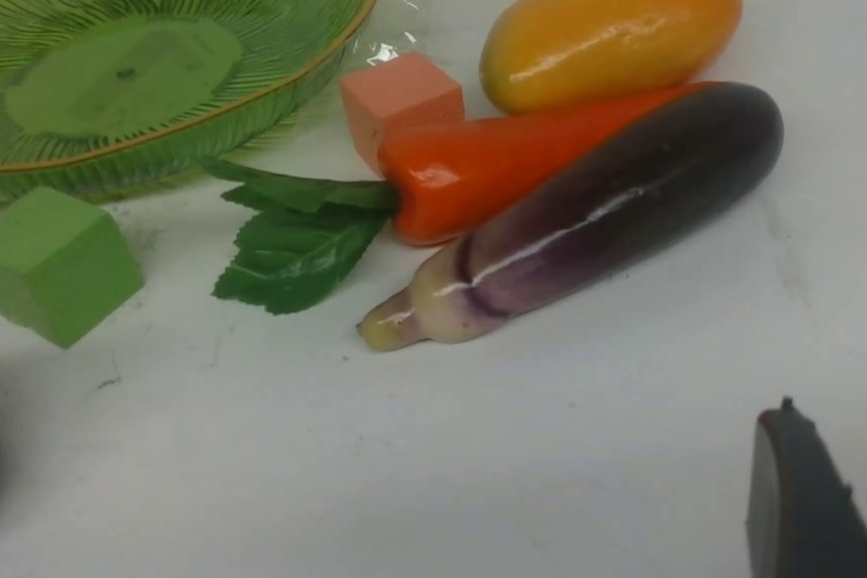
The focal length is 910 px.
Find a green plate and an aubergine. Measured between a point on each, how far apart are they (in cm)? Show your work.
Green plate: at (113, 35), depth ≈ 46.1 cm
Aubergine: at (689, 158), depth ≈ 30.3 cm
Offset in the image plane ≈ 27.4 cm
Depth offset = 46.1 - 30.3 = 15.8 cm
Straight-line distance = sqrt(offset in the image plane^2 + depth offset^2) = sqrt(27.4^2 + 15.8^2) = 31.6 cm
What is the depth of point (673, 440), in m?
0.26
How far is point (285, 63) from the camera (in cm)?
42.2
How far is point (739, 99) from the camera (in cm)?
32.3
